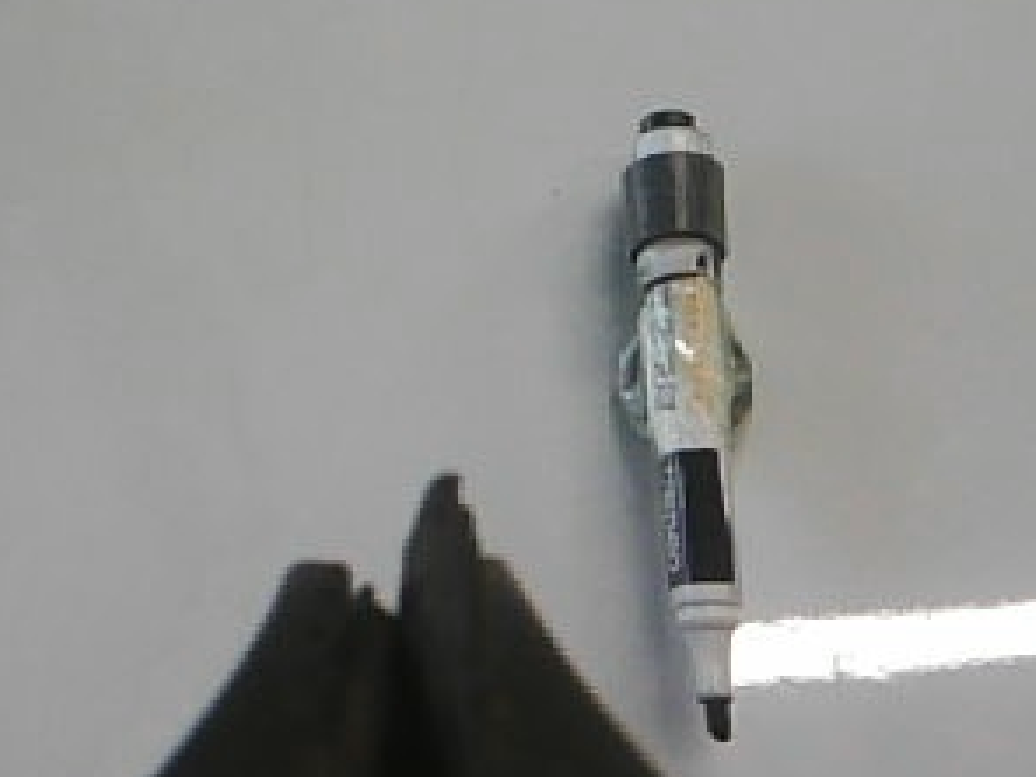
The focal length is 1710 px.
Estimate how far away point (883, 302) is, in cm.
39.2
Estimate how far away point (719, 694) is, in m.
0.346
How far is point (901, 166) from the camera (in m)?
0.402
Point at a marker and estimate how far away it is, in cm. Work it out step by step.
Pixel: (687, 369)
Endpoints: (686, 113), (686, 642)
Span in the image = 642 − 113 = 529 px
Actual span ≈ 11.7 cm
Depth = focal length × actual span ÷ span in the image = 1710 × 11.7 ÷ 529 = 37.8 cm
